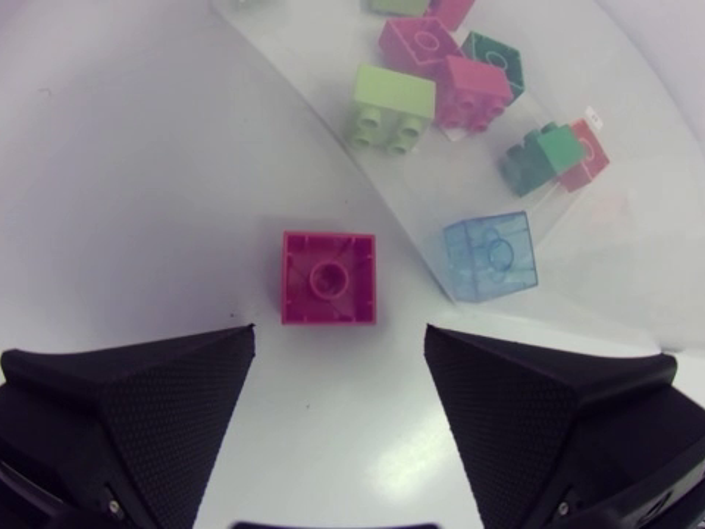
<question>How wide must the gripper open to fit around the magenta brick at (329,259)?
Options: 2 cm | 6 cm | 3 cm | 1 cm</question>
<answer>3 cm</answer>
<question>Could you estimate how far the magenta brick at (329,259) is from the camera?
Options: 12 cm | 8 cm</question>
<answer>12 cm</answer>
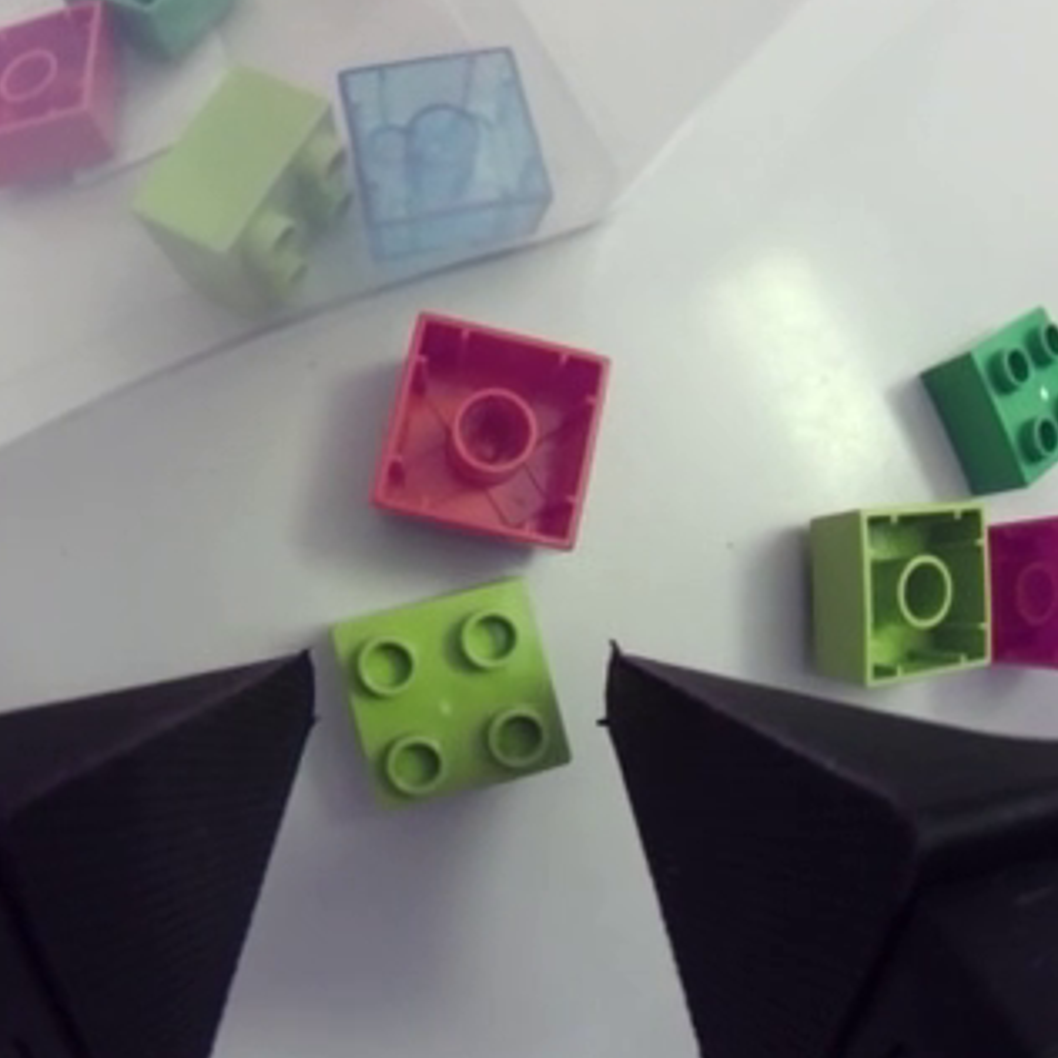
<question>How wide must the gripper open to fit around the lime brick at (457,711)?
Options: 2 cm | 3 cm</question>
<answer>3 cm</answer>
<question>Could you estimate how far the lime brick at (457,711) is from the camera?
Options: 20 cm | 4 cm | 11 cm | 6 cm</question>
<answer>11 cm</answer>
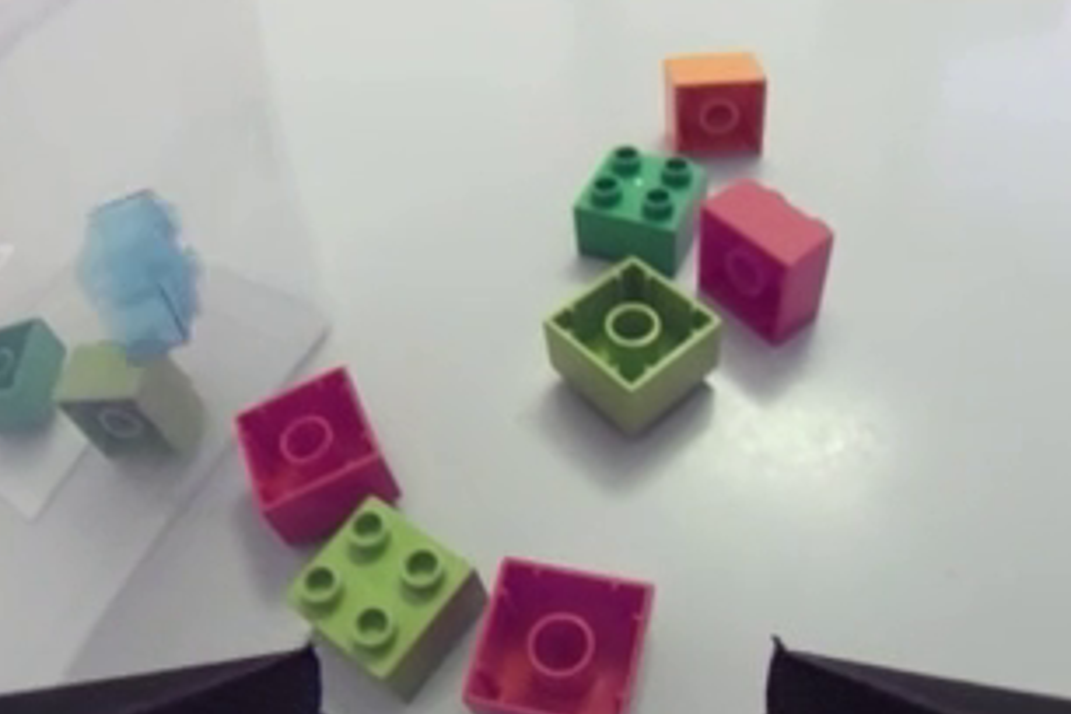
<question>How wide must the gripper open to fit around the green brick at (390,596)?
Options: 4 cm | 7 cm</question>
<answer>4 cm</answer>
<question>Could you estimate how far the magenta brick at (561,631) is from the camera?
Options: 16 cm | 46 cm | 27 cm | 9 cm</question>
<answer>16 cm</answer>
